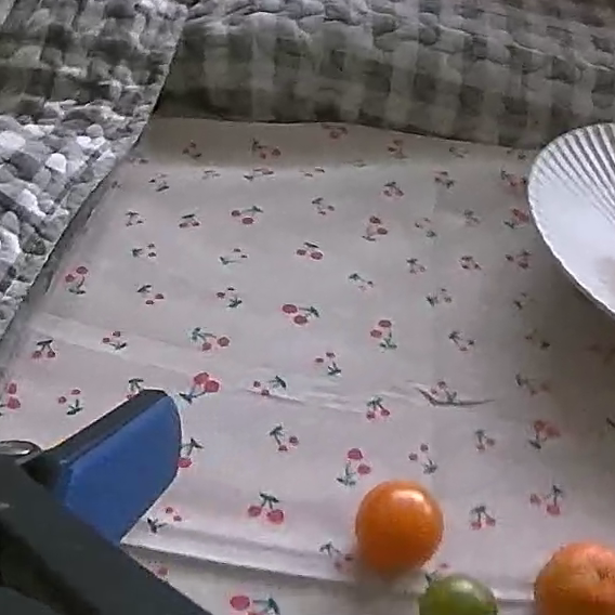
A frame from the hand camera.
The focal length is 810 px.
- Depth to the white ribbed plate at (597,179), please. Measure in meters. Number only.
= 0.470
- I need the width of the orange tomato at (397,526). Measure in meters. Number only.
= 0.033
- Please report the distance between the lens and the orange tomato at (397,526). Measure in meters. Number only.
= 0.277
